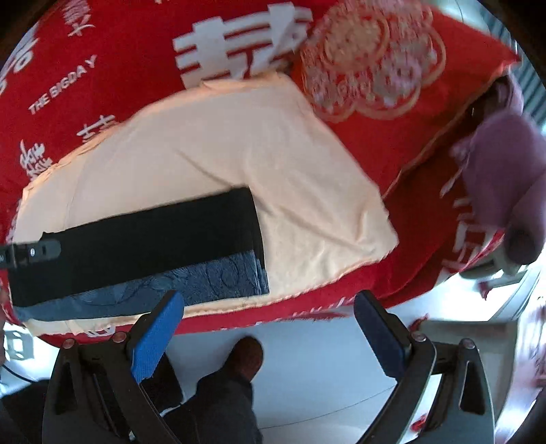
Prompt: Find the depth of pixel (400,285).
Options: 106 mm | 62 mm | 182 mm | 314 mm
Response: 314 mm

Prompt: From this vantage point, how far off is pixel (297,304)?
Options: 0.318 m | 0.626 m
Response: 0.318 m

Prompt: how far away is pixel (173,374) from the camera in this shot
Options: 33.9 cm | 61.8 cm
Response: 61.8 cm

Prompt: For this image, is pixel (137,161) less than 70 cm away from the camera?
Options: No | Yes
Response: Yes

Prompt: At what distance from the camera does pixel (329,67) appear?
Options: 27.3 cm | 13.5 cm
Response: 27.3 cm

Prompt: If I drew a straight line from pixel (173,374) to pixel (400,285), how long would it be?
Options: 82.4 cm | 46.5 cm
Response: 82.4 cm

